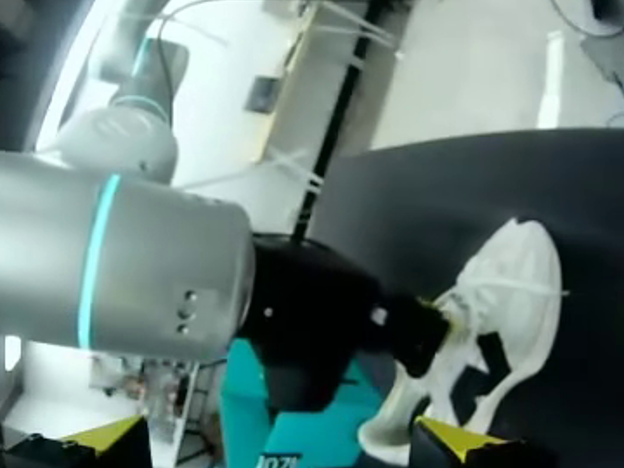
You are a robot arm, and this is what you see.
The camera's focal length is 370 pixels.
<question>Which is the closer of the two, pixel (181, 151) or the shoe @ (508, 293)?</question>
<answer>The shoe @ (508, 293) is closer.</answer>
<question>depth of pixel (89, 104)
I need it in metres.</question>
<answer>Maybe 2.65 meters.</answer>
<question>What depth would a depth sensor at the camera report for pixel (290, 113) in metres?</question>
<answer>The camera is 3.28 meters from pixel (290, 113).</answer>
